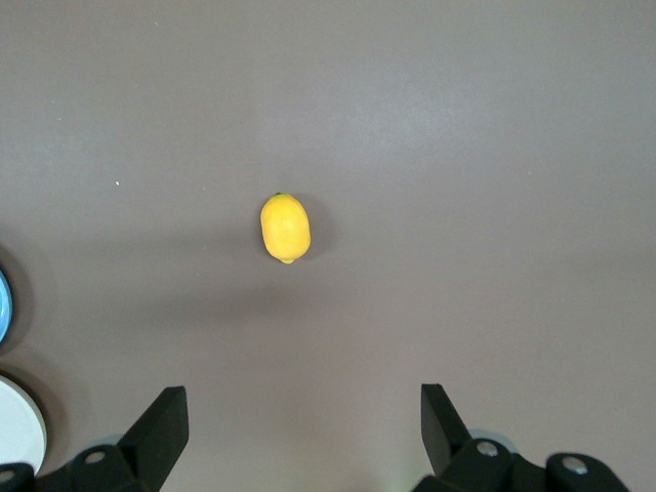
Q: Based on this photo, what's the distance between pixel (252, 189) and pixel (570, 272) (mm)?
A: Estimated: 467 millimetres.
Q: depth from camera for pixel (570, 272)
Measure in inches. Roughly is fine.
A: I'd estimate 22 inches.
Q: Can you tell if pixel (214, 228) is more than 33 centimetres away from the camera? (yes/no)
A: yes
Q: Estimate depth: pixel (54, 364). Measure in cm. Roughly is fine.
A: 59 centimetres from the camera.
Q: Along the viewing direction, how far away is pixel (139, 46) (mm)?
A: Estimated at 505 millimetres.
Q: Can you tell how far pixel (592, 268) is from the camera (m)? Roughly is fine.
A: 0.57 metres from the camera.
